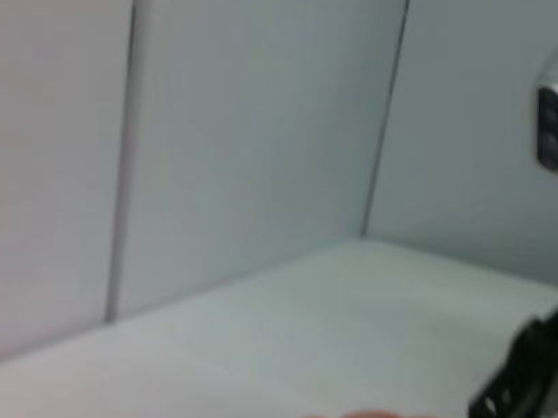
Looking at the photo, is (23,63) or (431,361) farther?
(431,361)

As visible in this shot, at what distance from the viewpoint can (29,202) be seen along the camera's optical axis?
0.499 m

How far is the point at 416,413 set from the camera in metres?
0.516

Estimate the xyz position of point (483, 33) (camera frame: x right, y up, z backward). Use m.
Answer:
(0.205, 0.176, -0.837)

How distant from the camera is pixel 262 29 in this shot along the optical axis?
65.4 cm

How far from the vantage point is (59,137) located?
0.506m

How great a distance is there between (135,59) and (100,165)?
71mm

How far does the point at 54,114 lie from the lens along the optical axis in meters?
0.498

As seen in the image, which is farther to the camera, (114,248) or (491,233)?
(491,233)

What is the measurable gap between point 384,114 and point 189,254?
32.7 cm

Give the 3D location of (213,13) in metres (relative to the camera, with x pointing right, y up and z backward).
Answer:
(-0.047, 0.139, -0.597)

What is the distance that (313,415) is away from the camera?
495 millimetres

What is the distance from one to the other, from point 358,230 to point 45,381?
1.560ft

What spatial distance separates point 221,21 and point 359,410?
0.957 feet

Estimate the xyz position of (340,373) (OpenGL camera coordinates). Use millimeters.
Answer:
(41, -111, -559)

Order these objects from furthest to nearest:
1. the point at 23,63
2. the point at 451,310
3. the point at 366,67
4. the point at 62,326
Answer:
the point at 366,67 → the point at 451,310 → the point at 62,326 → the point at 23,63

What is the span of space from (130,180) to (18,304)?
0.112 metres

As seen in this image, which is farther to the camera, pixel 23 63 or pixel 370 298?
pixel 370 298

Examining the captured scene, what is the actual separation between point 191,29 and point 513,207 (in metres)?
0.422

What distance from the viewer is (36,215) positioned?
0.508m

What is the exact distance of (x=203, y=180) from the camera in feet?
2.102

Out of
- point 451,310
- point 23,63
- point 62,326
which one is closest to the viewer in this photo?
point 23,63

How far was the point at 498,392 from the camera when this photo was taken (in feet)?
1.258
